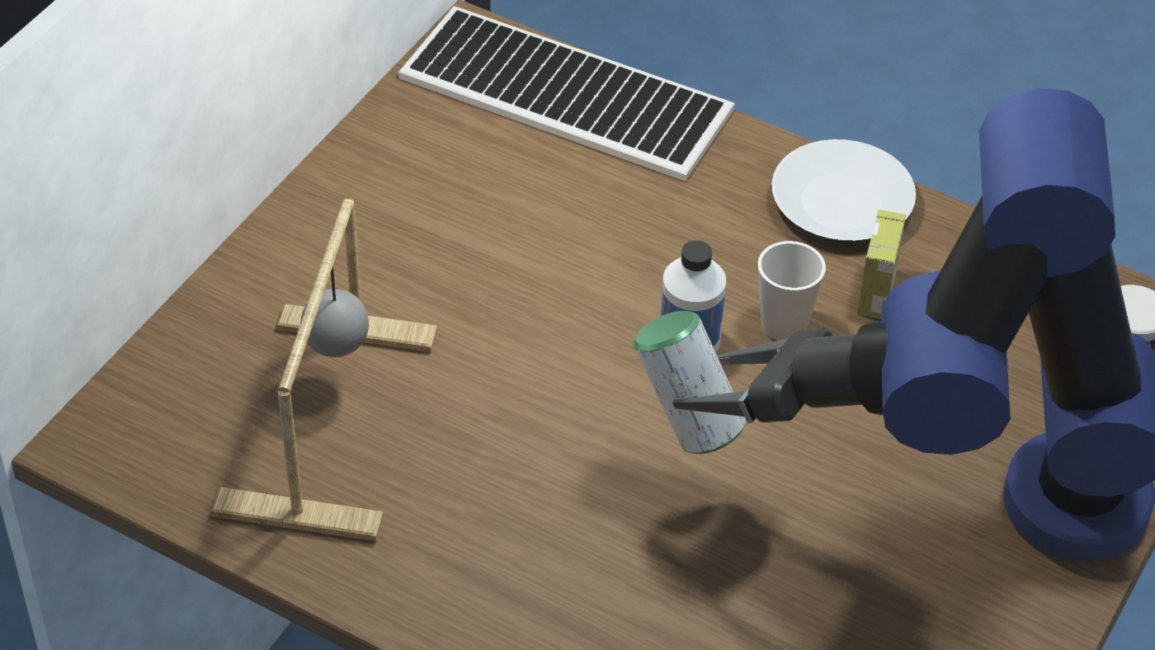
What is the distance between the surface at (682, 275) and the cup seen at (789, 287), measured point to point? I'd say 0.11 meters.
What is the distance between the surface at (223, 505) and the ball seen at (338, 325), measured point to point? I'd say 0.20 meters.
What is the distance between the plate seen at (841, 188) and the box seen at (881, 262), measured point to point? I'd say 0.20 meters.
